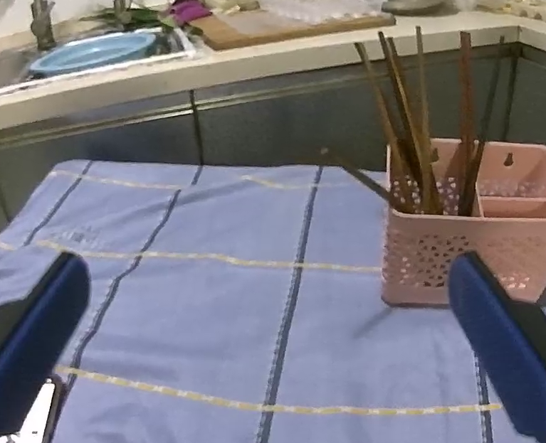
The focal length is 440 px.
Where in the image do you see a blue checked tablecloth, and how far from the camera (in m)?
(246, 332), 0.363 m

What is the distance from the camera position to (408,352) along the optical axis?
1.109ft

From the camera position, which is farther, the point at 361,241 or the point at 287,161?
the point at 287,161

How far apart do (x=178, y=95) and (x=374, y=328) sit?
503 millimetres

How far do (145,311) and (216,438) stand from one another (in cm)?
13.9

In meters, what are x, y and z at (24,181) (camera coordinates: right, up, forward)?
(-0.431, 0.054, 0.677)

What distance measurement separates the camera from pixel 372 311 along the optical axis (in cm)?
37.6

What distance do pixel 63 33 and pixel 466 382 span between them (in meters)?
1.101

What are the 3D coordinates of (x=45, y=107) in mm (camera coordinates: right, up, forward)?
(-365, 169, 617)

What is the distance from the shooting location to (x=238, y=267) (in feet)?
1.398

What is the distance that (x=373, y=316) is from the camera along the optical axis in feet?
1.219

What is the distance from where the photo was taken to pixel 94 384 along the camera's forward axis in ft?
1.054

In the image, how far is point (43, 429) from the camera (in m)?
0.279

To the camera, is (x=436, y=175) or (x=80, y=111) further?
(x=80, y=111)

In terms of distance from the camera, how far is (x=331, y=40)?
2.405ft

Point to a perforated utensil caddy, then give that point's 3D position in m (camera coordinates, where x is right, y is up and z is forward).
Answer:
(480, 233), at (0.159, -0.014, 0.312)

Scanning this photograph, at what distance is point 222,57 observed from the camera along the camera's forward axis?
2.248 feet

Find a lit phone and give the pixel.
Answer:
(25, 438)

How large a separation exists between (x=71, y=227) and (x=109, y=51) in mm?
455
